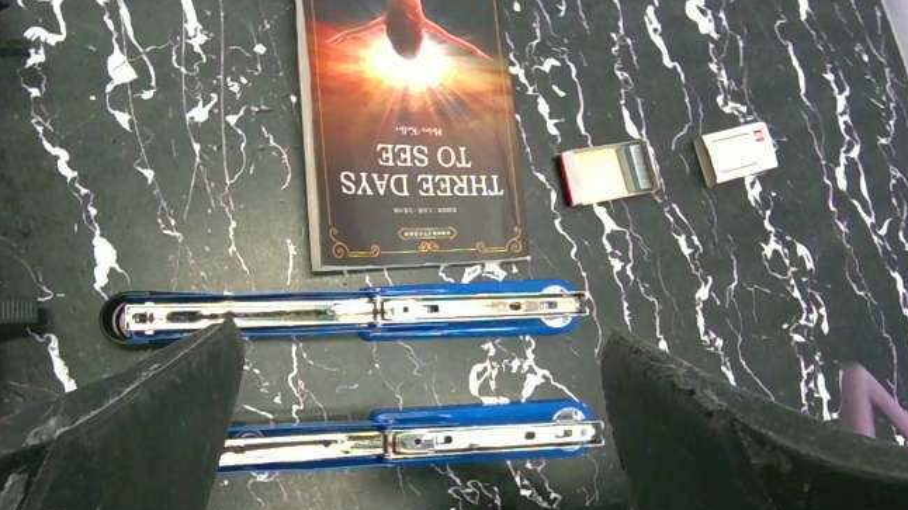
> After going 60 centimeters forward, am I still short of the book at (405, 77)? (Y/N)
N
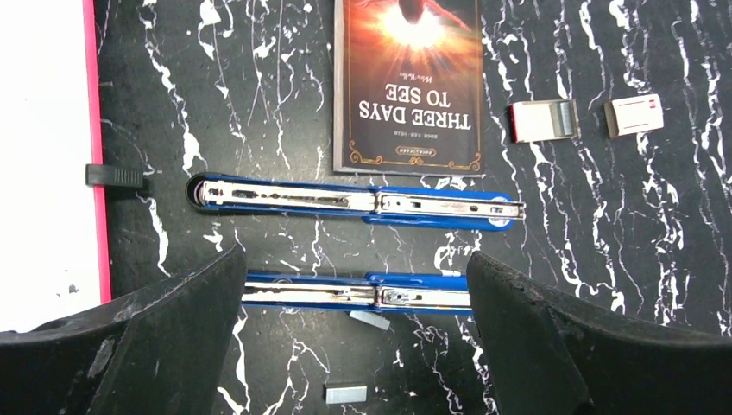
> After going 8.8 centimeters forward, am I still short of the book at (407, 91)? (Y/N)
Y
